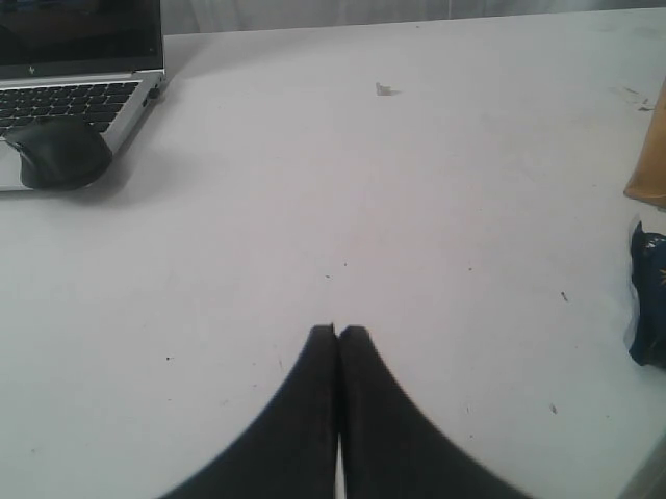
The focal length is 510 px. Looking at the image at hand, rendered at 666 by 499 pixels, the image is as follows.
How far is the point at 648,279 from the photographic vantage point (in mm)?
280

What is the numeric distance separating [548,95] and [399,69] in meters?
0.15

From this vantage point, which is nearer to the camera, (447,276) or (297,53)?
(447,276)

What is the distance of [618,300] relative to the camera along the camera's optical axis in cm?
29.0

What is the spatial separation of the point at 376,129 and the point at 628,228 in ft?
0.69

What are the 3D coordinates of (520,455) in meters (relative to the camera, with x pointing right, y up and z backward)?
(0.083, -0.101, -0.228)

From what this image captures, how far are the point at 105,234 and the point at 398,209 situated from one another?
0.680 ft

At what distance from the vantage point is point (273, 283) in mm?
317

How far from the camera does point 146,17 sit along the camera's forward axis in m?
0.52

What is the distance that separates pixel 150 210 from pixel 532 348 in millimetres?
275

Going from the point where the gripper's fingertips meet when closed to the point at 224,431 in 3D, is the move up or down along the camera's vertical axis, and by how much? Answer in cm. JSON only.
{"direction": "down", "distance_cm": 6.6}

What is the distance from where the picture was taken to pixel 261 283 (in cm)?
31.7

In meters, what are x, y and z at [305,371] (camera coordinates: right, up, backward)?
(-0.005, -0.026, -0.093)

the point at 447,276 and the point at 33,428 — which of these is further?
the point at 447,276

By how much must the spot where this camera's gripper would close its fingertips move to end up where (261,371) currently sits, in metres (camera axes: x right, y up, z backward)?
(-0.038, -0.045, -0.149)

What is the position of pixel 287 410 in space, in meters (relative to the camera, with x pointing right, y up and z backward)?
(-0.007, -0.029, -0.081)

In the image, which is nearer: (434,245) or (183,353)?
(183,353)

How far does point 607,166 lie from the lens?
38.8 cm

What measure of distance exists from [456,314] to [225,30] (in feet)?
1.91

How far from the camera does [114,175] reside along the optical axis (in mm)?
420

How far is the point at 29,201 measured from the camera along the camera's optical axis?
1.312ft

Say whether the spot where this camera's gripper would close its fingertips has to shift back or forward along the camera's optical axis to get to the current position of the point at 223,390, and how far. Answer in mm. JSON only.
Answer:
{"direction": "forward", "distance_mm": 142}

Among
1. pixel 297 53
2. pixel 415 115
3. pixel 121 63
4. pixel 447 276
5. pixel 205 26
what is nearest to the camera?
pixel 447 276

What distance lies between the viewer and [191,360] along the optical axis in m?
0.28

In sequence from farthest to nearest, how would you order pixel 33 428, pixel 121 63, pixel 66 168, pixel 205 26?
pixel 205 26
pixel 121 63
pixel 66 168
pixel 33 428

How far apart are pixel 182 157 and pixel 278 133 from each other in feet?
0.28

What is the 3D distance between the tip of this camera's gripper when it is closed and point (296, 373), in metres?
0.03
